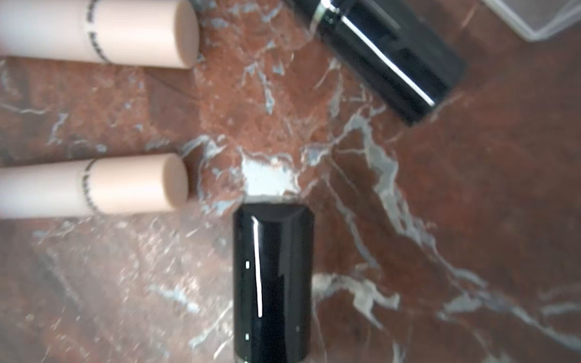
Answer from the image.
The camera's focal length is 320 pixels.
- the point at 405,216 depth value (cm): 10.7
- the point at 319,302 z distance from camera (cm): 11.2
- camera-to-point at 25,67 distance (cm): 12.3
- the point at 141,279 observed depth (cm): 12.1
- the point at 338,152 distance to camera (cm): 10.9
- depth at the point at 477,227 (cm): 10.4
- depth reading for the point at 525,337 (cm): 10.4
